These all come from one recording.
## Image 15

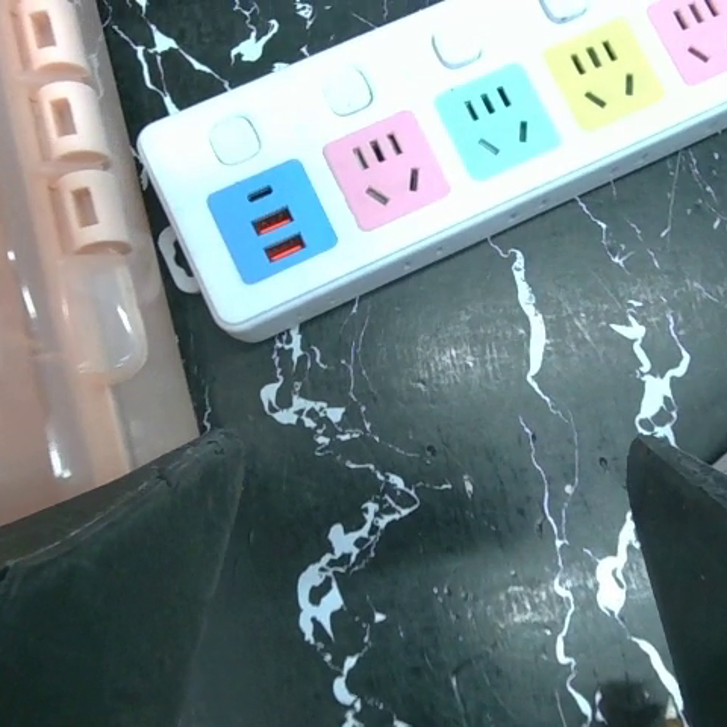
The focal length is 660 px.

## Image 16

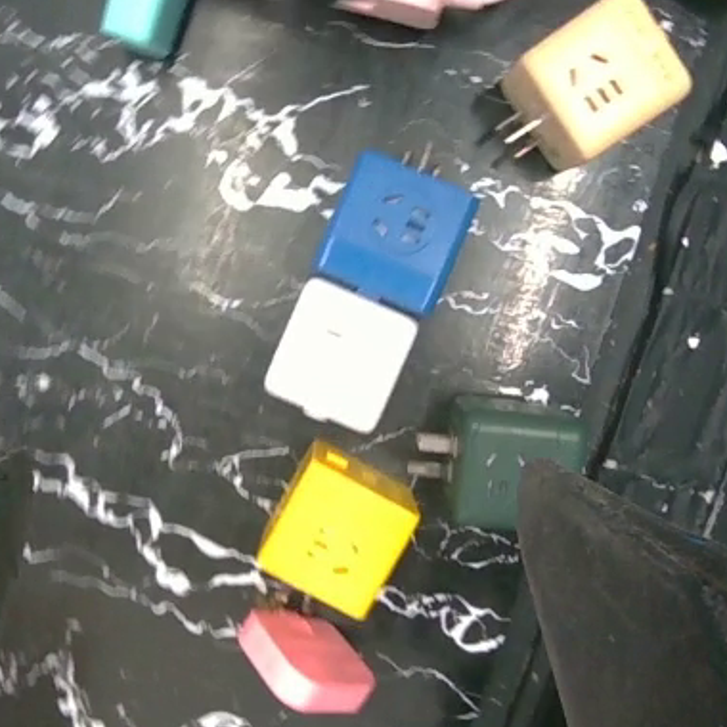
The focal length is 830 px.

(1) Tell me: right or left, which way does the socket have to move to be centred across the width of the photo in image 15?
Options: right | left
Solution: left
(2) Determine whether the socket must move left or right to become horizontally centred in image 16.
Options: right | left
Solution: left
